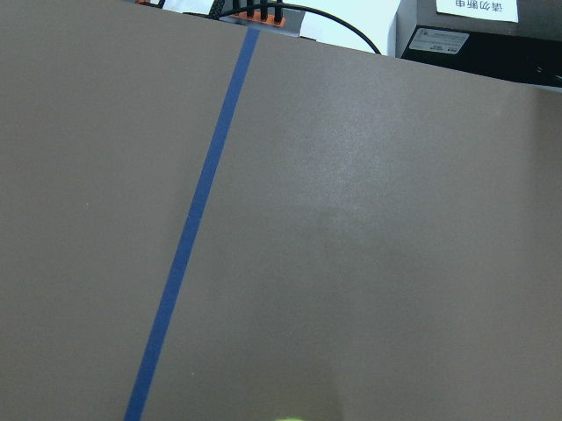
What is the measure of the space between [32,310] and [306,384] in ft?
0.575

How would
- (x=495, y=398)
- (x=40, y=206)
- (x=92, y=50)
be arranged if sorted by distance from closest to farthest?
1. (x=495, y=398)
2. (x=40, y=206)
3. (x=92, y=50)

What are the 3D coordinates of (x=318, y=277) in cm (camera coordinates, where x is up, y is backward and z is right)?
(-4.5, -26.3, 2.4)

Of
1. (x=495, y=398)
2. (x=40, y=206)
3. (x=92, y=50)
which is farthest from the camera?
(x=92, y=50)

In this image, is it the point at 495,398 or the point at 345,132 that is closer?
the point at 495,398

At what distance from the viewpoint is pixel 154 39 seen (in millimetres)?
315

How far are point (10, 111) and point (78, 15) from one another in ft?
0.310

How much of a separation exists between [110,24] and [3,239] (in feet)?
0.592

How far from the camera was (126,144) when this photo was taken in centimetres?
28.7

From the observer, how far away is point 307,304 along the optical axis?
25.8cm

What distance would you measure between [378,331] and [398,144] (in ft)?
0.437

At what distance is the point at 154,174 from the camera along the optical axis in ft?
0.920

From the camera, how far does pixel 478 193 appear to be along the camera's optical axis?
286 millimetres

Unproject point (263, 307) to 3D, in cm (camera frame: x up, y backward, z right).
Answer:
(-6.2, -25.6, -1.1)

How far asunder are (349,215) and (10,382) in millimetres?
232

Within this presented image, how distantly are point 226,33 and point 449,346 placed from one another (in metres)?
0.278

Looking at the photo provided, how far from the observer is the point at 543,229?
0.922ft

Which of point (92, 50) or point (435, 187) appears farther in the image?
point (92, 50)

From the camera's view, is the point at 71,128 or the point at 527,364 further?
the point at 71,128

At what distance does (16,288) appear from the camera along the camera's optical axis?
0.834ft

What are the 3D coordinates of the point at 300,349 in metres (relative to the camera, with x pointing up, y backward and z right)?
(-0.087, -0.250, 0.012)

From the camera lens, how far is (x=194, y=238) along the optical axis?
268mm

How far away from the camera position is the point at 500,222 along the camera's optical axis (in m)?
0.280
